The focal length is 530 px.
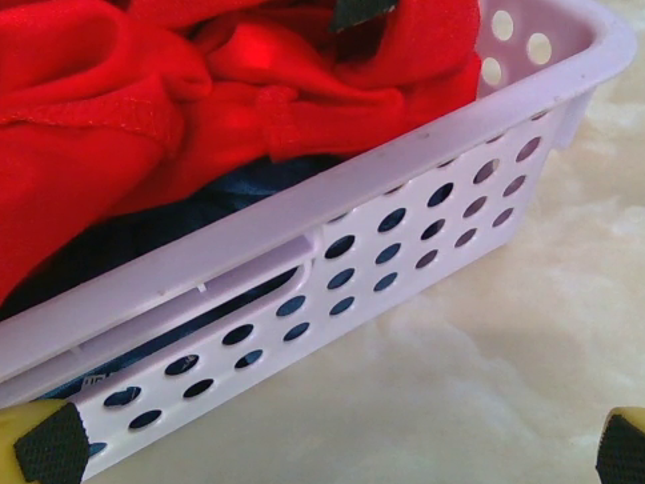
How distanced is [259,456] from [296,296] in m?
0.052

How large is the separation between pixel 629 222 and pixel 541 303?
0.169ft

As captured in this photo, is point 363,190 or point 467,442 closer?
point 363,190

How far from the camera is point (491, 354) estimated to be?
162mm

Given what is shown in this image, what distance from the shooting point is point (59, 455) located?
0.292 ft

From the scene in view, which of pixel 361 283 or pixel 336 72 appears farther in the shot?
pixel 361 283

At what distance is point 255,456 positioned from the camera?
5.87 inches

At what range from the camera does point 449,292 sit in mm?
176

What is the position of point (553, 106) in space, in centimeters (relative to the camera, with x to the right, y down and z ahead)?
(5.0, -2.9, 11.1)

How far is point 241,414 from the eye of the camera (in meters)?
0.157

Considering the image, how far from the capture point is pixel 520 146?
13.3cm

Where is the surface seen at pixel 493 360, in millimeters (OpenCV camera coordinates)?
(53, 37, 160)

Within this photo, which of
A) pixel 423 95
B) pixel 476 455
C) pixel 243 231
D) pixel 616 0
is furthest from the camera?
pixel 616 0

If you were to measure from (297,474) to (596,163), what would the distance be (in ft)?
0.536

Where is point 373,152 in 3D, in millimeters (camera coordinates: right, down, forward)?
(10, -18, 104)

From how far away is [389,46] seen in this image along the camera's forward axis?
4.26 inches

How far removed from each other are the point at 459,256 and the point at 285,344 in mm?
64

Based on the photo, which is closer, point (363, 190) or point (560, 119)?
point (363, 190)

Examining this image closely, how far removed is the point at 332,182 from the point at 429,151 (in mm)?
21

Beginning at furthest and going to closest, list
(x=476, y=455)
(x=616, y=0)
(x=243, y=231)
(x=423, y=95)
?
(x=616, y=0) > (x=476, y=455) > (x=423, y=95) > (x=243, y=231)

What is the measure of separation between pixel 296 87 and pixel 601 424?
12.5 centimetres

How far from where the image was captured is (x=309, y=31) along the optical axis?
0.118 meters

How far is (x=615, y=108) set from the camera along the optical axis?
226 millimetres
